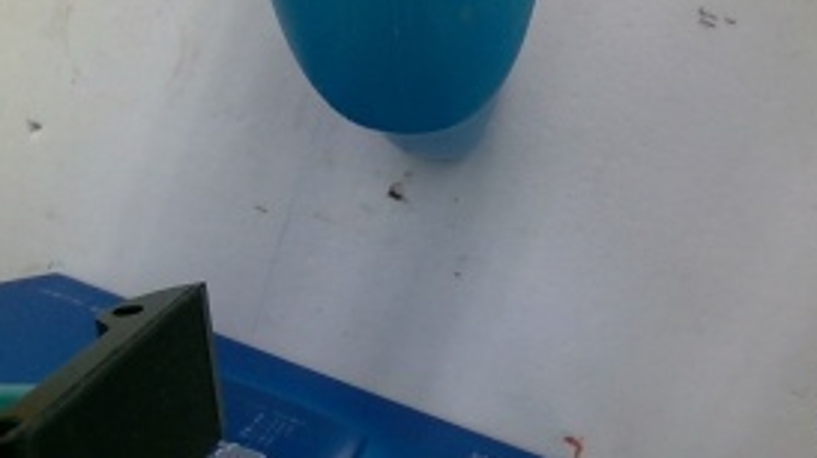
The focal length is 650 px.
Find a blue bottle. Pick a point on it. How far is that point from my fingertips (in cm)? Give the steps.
Where the fingertips would meet: pixel (519, 336), depth: about 11.4 cm
Blue bottle: pixel (405, 7), depth: about 10.3 cm
Ahead = object depth - fingertip depth = 10.3 - 11.4 = -1.1 cm
Right of the fingertips: about -1.9 cm
Down from the fingertips: about -5.3 cm
Total distance = sqrt(ahead^2 + right^2 + down^2) = sqrt((-1.1)^2 + (-1.9)^2 + (-5.3)^2) = 5.7 cm
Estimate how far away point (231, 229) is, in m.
0.28
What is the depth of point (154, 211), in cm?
27.7
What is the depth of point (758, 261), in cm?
27.5
